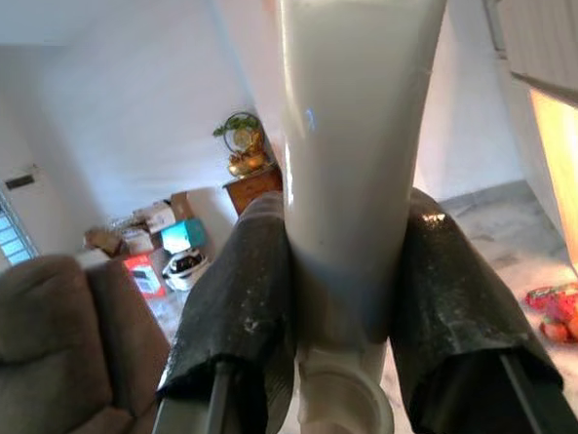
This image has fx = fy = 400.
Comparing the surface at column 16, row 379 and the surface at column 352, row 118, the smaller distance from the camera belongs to the surface at column 352, row 118.
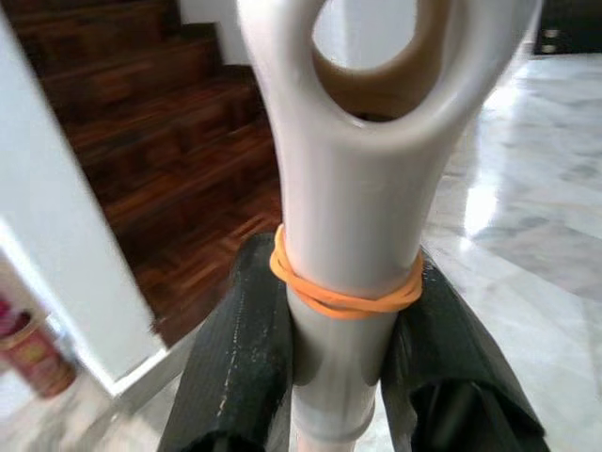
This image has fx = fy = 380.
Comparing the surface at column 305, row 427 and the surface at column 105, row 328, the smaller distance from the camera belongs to the surface at column 305, row 427.
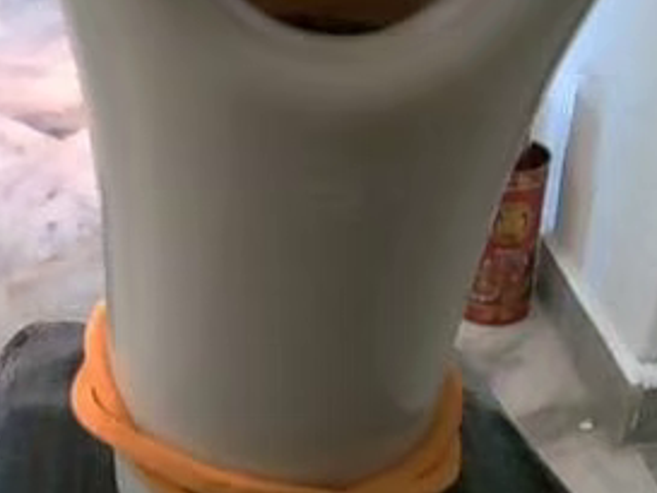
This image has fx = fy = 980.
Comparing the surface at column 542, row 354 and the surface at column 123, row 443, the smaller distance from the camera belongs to the surface at column 123, row 443.
